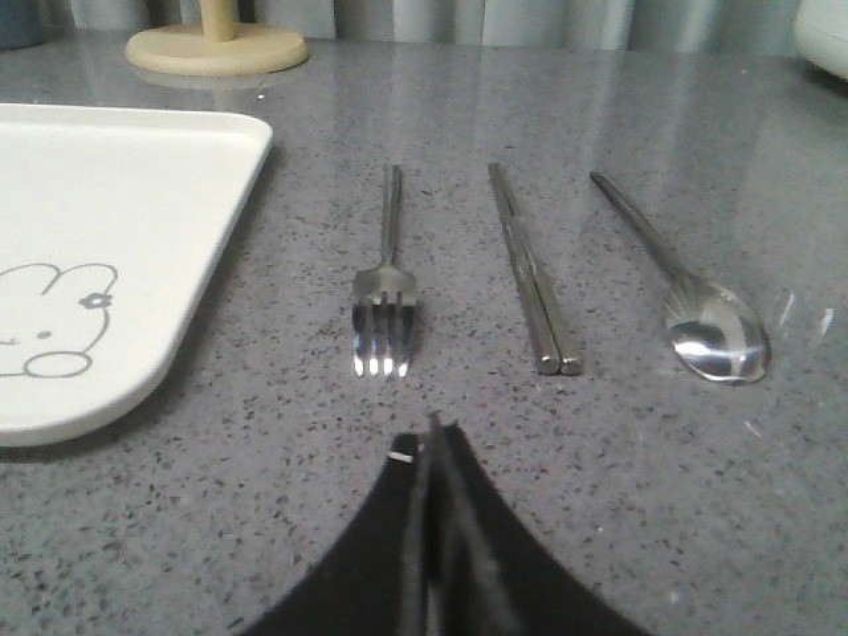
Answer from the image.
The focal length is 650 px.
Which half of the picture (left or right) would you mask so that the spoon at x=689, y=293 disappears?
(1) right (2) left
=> (1) right
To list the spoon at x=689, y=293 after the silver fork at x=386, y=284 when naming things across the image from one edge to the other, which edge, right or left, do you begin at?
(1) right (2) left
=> (2) left
